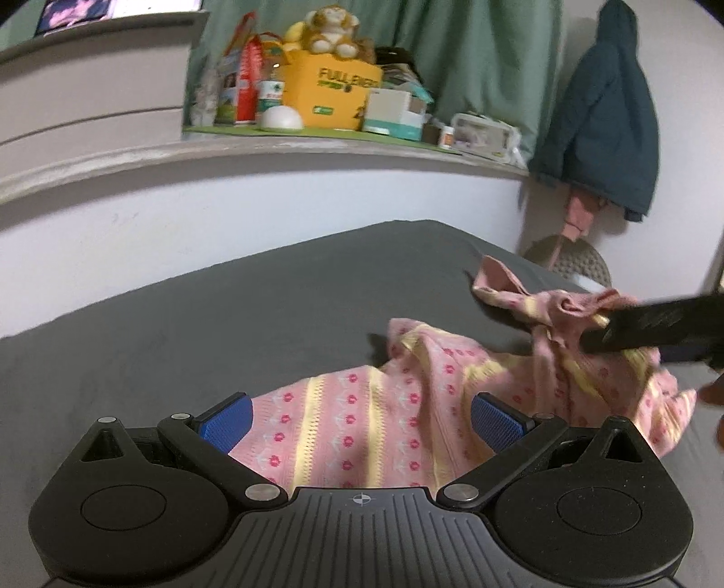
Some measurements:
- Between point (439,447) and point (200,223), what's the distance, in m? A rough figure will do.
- 0.35 m
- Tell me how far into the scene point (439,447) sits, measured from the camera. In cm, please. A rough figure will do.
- 21 cm
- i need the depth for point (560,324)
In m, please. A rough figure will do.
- 0.23 m
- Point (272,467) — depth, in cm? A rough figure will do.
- 19 cm
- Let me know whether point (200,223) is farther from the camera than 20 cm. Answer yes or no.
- yes
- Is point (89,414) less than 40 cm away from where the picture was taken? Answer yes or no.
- yes
